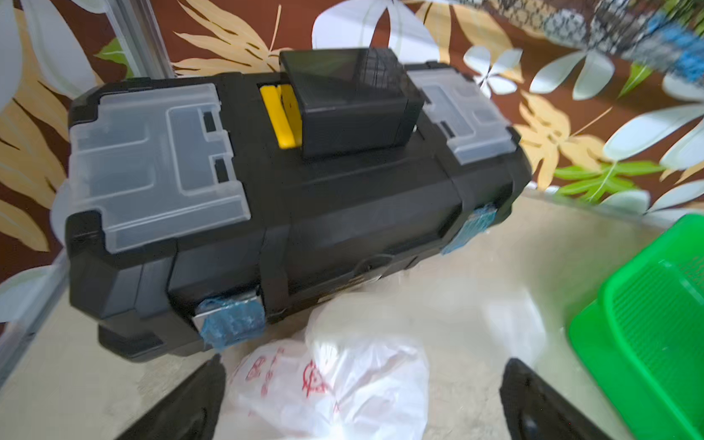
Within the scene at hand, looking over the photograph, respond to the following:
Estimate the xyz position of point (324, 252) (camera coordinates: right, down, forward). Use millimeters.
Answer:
(-20, 23, 215)

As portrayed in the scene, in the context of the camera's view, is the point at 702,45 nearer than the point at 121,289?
No

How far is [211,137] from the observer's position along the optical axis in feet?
0.720

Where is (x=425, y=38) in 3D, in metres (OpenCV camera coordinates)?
(0.099, -0.228, 0.373)

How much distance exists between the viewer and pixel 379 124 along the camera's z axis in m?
0.225

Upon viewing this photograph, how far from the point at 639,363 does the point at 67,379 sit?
1.881 feet

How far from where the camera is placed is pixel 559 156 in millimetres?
500

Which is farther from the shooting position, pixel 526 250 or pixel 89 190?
pixel 526 250

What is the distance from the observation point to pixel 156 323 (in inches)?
7.13

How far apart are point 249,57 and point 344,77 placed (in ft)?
0.932

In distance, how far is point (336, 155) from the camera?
23.6cm

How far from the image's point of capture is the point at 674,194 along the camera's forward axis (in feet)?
1.755

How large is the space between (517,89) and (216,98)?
410mm

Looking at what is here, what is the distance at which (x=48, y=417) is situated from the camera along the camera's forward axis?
26.9cm

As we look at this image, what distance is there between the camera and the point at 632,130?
1.437 ft

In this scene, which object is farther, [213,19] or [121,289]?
[213,19]

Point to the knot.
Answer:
(341, 430)

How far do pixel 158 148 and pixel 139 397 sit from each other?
9.15 inches
